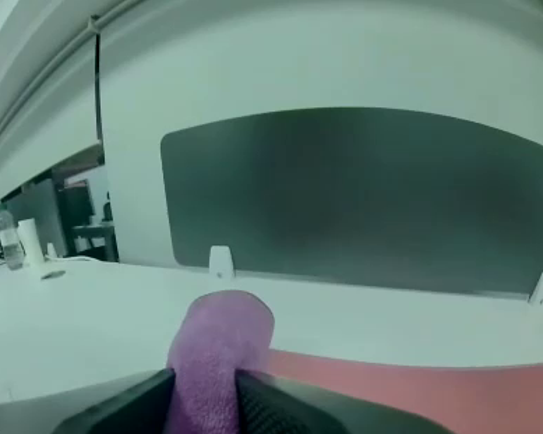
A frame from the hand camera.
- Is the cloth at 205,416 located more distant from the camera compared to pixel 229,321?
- Nope.
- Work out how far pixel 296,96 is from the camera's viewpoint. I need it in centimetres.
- 55.8 centimetres.
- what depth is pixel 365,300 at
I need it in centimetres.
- 27.8 centimetres.
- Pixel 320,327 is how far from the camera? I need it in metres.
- 0.217 metres.
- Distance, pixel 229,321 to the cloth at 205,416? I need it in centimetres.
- 5.4 centimetres.
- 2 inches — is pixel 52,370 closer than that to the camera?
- Nope.
